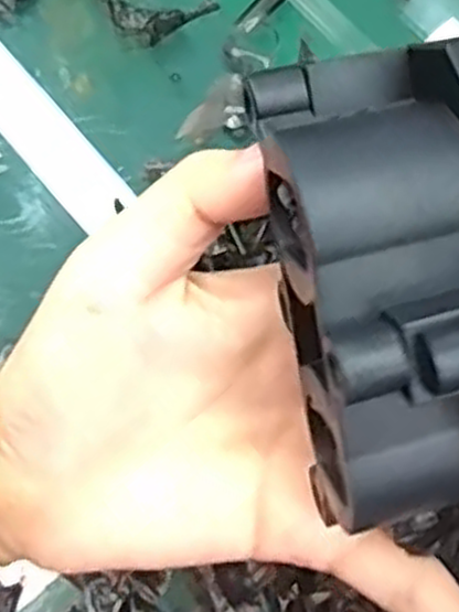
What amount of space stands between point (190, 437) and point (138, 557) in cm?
3.4

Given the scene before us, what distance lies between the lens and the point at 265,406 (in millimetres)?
197

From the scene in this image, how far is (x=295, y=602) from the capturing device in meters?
0.28

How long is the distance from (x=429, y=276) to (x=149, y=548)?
0.338 ft

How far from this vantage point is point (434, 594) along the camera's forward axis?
189 mm

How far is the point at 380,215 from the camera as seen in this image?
0.14m

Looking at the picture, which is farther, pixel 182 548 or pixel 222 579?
pixel 222 579

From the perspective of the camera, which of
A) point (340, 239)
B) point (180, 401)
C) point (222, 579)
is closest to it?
point (340, 239)

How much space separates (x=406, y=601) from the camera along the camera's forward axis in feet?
0.63

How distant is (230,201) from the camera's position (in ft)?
0.56

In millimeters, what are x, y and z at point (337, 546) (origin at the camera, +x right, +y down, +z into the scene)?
(25, 53, 199)

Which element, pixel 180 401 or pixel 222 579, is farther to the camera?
pixel 222 579

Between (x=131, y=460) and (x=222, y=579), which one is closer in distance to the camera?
(x=131, y=460)

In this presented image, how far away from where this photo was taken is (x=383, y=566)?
19.4 cm

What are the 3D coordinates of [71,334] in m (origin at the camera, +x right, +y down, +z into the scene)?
(-0.032, 0.005, 0.182)

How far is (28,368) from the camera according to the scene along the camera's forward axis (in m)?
0.19

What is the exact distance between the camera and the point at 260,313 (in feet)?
0.62

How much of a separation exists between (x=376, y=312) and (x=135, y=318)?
0.06 meters

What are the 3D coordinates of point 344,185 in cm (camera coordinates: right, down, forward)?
(2.0, -2.1, 14.3)

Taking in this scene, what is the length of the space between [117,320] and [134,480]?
4.1cm

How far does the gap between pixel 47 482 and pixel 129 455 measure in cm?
1.8

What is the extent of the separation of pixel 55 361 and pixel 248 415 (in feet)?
0.15

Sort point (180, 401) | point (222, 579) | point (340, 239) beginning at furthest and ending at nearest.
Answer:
point (222, 579) > point (180, 401) > point (340, 239)
